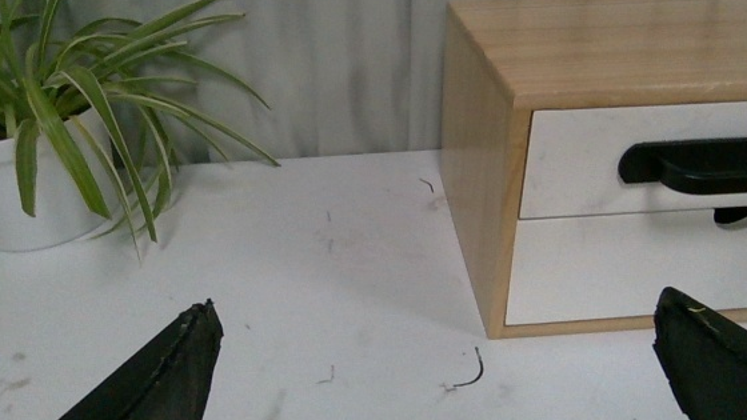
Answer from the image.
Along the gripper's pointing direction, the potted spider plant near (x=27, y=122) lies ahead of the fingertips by 12.5 inches.
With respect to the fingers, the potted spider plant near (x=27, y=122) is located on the left.
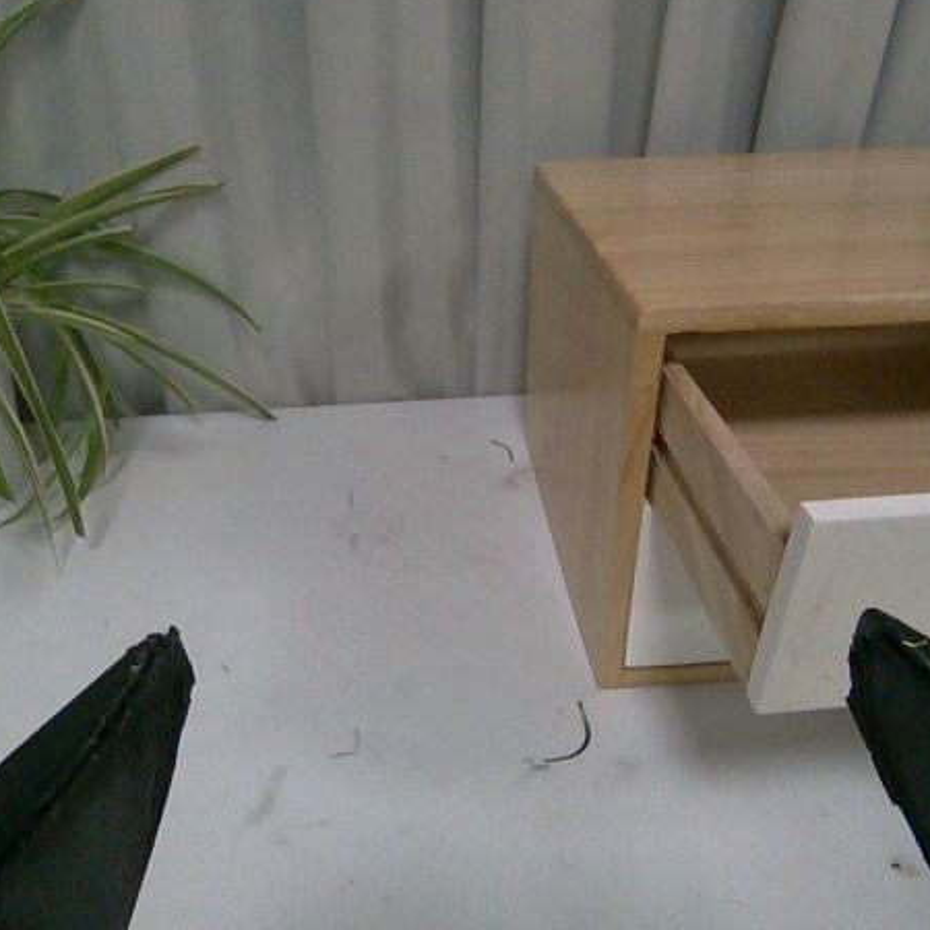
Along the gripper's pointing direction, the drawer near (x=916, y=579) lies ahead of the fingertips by 3.9 inches.
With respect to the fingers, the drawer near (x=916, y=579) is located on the right.
